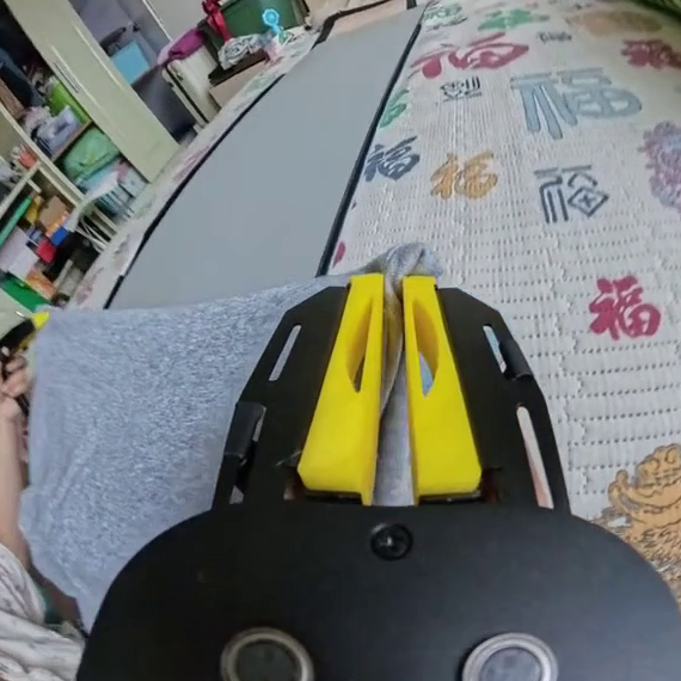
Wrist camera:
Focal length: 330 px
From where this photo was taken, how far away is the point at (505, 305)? 11.9 in
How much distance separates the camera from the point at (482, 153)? 16.3 in
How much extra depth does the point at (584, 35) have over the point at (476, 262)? 3.3 in
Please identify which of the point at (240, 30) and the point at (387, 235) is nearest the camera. the point at (387, 235)
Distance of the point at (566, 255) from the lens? 11.3 in
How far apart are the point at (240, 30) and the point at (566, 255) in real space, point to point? 130.1 in
